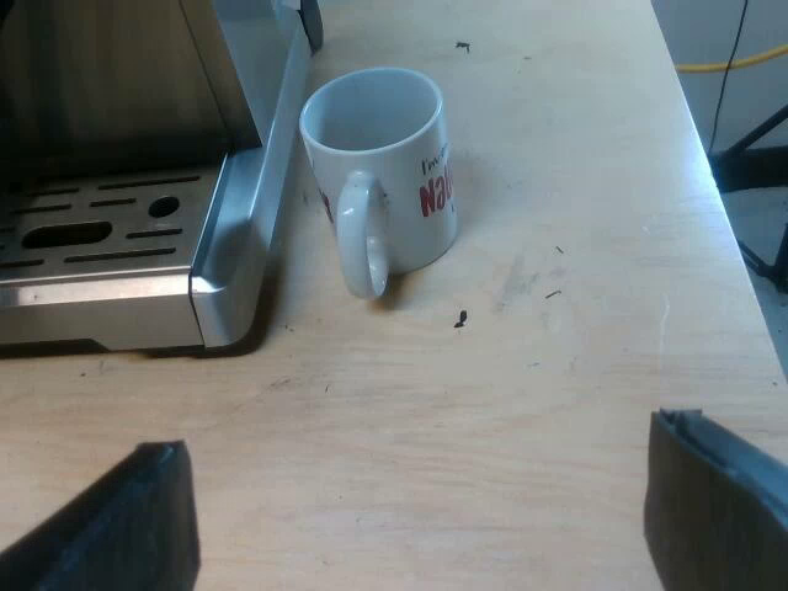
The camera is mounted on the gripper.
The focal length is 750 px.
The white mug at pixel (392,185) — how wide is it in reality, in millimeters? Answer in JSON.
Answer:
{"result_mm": 76}
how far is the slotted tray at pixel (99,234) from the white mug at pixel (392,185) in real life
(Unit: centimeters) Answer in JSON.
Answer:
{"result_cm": 17.9}
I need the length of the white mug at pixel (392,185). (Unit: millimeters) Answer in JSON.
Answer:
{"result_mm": 122}
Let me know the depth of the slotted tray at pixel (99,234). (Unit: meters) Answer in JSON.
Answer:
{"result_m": 0.448}
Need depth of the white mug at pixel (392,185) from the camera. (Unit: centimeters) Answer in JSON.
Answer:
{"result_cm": 41.3}
